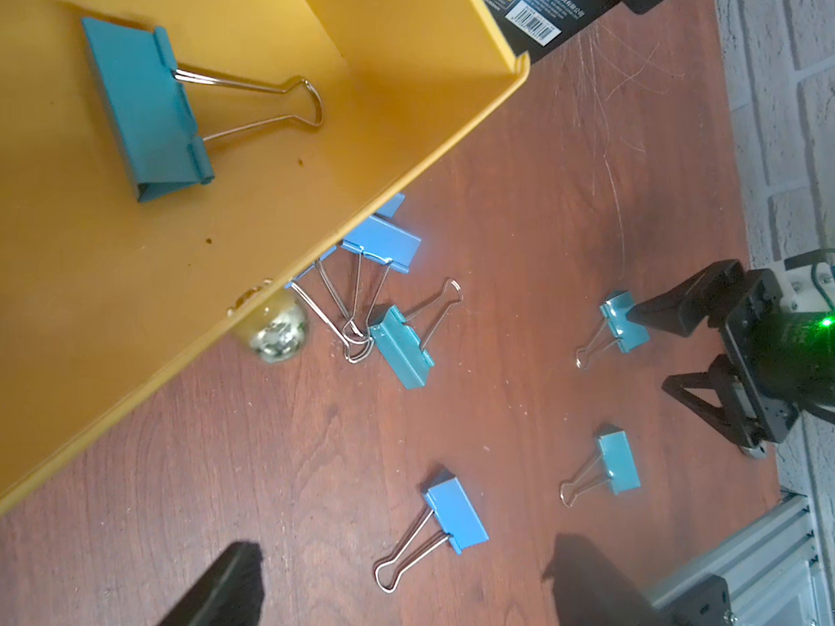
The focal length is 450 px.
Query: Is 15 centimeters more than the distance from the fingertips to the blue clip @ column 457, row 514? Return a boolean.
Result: false
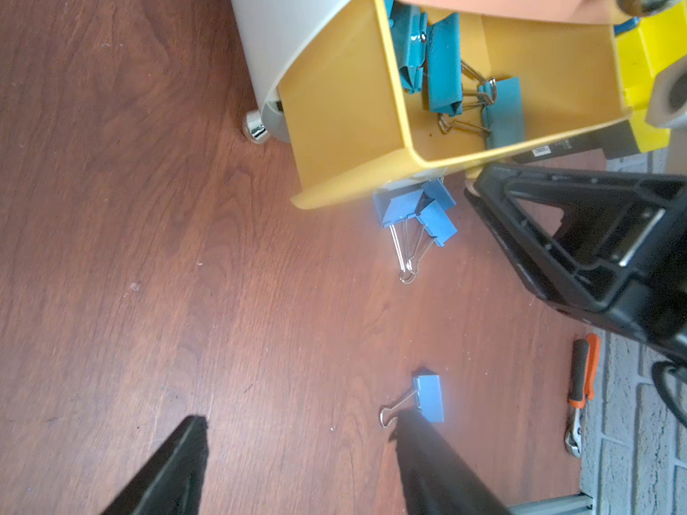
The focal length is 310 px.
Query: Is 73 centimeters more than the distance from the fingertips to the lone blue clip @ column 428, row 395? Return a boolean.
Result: true
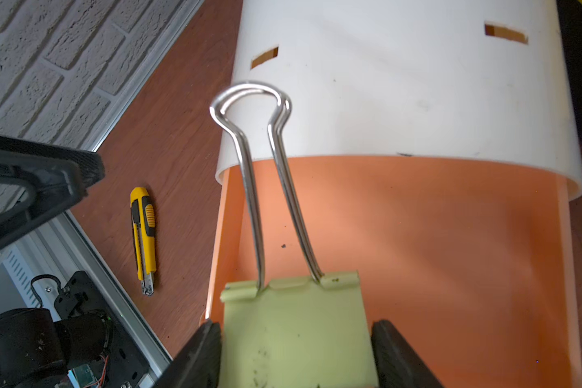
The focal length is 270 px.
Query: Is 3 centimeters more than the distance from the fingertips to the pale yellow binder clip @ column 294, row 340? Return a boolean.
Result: true
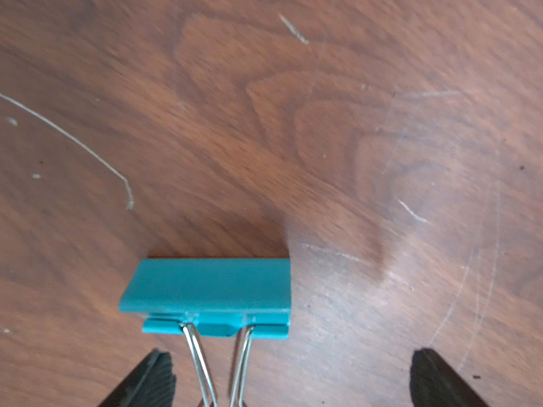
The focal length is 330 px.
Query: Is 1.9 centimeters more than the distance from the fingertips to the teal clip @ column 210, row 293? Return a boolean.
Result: false
